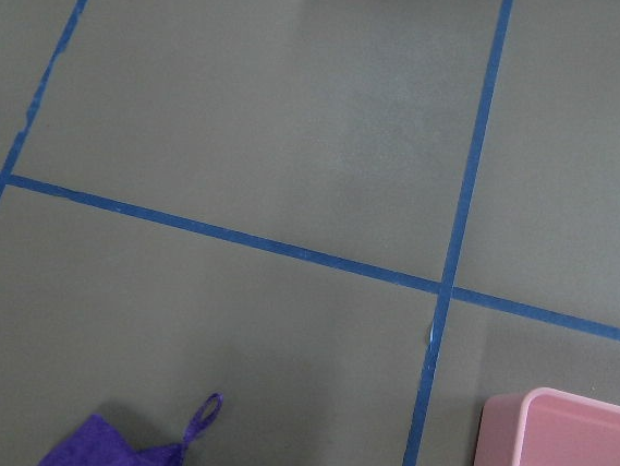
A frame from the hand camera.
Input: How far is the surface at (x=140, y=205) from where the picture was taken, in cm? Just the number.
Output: 44.6
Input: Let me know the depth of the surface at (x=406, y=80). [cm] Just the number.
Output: 46.9
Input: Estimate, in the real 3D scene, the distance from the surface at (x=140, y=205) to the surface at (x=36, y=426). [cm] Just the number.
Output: 19.7
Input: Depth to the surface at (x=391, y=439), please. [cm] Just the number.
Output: 39.1
